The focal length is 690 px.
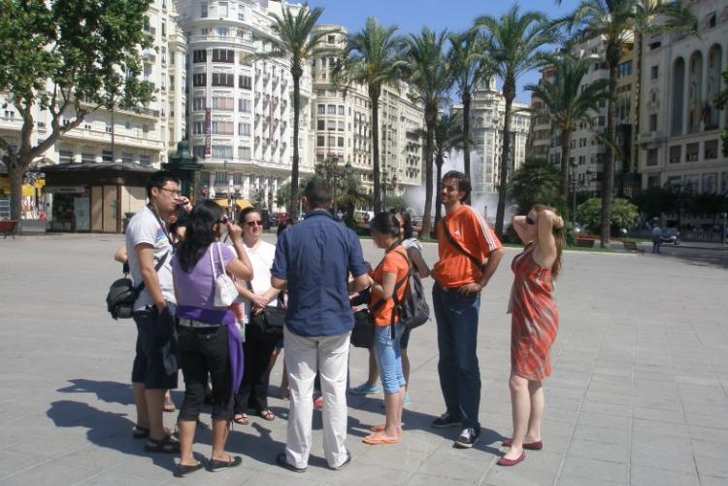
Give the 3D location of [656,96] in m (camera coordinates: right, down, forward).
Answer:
(32.96, -16.45, 77.50)

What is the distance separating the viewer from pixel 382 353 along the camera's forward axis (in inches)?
192

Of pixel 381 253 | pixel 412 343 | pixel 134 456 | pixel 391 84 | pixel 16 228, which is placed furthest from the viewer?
pixel 391 84

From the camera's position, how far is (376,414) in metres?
5.66

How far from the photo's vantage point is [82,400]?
5777mm

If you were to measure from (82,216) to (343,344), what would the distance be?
115 feet

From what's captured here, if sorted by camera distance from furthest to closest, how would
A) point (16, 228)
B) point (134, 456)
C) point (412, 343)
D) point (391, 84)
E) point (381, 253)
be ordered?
point (391, 84)
point (16, 228)
point (381, 253)
point (412, 343)
point (134, 456)

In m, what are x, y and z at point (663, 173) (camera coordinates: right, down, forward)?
(33.53, -7.77, 77.06)

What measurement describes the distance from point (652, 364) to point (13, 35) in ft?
90.3

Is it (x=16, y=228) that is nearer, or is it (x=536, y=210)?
(x=536, y=210)

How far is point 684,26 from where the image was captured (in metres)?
30.7

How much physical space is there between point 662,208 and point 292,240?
216 ft

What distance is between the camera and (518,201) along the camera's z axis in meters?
36.6

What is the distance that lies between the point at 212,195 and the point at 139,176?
4419 centimetres

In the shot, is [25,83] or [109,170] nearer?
[25,83]

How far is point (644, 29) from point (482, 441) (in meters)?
29.5

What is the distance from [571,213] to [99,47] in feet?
122

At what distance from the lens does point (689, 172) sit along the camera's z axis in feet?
236

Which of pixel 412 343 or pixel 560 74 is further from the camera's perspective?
pixel 560 74

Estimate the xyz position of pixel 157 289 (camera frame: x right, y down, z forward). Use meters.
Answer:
(-1.32, 0.29, 4.39)

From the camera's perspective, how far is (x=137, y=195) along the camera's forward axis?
35.9 metres

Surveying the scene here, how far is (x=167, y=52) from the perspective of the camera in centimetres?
7188

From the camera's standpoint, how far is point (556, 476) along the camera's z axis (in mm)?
4375
